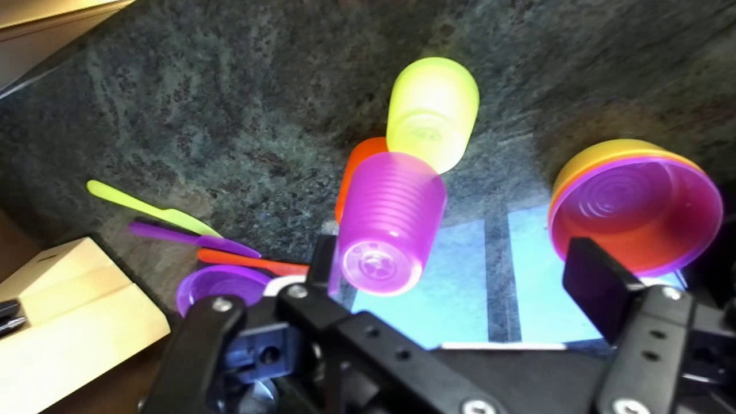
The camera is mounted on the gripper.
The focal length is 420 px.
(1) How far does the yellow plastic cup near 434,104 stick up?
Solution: 84 mm
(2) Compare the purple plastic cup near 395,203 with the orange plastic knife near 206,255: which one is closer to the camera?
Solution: the purple plastic cup
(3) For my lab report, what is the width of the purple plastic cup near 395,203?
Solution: 63 mm
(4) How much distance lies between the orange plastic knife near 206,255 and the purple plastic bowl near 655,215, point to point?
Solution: 488 mm
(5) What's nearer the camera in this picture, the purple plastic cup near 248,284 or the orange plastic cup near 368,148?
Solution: the orange plastic cup
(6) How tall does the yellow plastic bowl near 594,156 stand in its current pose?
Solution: 48 mm
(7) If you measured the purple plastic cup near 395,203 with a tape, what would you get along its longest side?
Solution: 100 mm
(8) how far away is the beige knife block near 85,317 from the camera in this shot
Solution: 528 mm
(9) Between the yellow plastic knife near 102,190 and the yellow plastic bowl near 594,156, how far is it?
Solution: 534 mm
